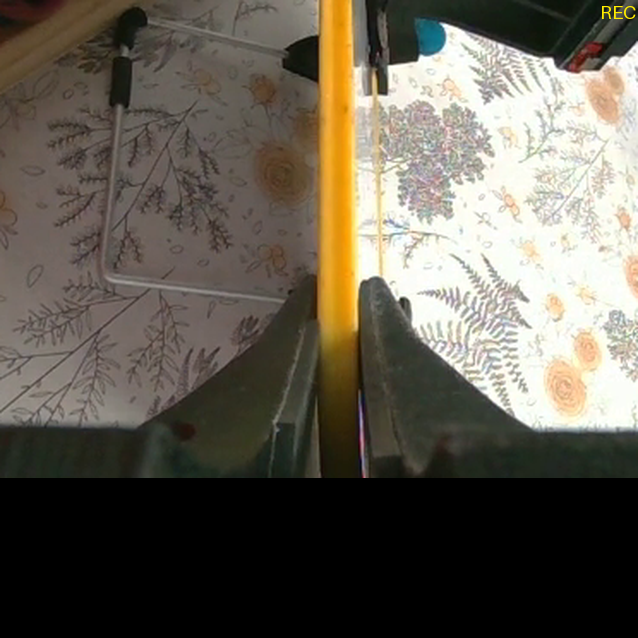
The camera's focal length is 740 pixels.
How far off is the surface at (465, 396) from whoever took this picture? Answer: 8.6cm.
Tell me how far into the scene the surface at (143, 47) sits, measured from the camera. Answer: 40.3cm.
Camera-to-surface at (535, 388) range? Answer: 47.4cm.
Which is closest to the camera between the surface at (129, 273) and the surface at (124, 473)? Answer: The surface at (124, 473).
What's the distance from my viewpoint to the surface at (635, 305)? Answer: 56.4cm.
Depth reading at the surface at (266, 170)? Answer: 41.6cm.
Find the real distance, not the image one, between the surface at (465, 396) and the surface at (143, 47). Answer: 35.9cm.
